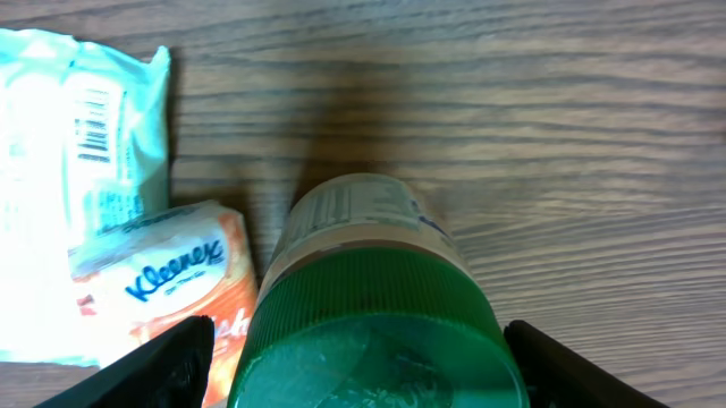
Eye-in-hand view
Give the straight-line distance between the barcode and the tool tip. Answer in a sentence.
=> That's about 10.6 cm.
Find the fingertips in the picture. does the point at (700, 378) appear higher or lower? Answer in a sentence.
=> In the picture, the point at (700, 378) appears lower than the fingertips.
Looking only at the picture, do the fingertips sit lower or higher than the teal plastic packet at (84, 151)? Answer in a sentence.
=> The fingertips are lower in the picture.
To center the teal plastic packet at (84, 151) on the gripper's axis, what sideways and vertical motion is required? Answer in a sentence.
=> It's 8.9 cm to the left and 3.7 cm up in the gripper's frame.
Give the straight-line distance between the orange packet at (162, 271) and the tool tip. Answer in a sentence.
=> That's about 6.4 cm.
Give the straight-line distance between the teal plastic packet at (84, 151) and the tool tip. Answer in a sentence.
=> That's about 10.6 cm.
